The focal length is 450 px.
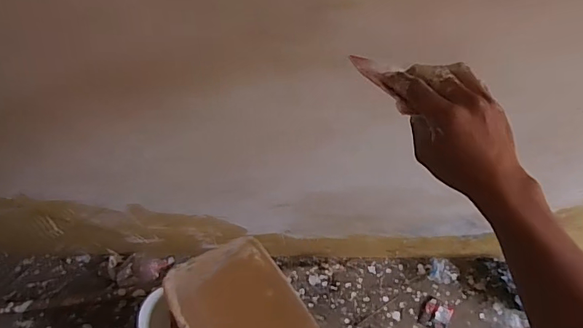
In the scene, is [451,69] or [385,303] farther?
[385,303]

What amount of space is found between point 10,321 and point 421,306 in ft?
3.940

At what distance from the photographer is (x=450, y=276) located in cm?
136.2

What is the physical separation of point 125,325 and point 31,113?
851 millimetres

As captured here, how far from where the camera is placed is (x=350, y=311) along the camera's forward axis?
1350mm

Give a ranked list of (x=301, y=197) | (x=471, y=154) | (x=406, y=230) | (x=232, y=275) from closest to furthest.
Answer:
(x=471, y=154) → (x=232, y=275) → (x=301, y=197) → (x=406, y=230)

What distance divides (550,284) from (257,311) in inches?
11.66

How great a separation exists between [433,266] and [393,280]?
0.442ft

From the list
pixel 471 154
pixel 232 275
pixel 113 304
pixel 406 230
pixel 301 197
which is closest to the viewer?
pixel 471 154

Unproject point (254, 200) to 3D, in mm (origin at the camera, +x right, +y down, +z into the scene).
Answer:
(-83, 83, 1023)

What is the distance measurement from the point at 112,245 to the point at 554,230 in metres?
1.265

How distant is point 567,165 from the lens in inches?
30.95

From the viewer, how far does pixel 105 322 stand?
130.9cm

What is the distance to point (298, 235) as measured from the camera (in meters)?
1.194

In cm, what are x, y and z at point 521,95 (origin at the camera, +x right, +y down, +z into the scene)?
(32.7, -9.8, 62.6)

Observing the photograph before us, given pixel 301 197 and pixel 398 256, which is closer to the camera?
pixel 301 197

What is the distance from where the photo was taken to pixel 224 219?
107.7 cm

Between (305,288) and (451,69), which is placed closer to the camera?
(451,69)

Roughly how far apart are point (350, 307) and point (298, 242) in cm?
29.0

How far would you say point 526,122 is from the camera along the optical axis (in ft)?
2.214

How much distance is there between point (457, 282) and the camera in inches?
53.45

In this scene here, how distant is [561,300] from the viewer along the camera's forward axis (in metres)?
0.355

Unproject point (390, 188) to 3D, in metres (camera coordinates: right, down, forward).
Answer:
(0.217, 0.053, 0.966)
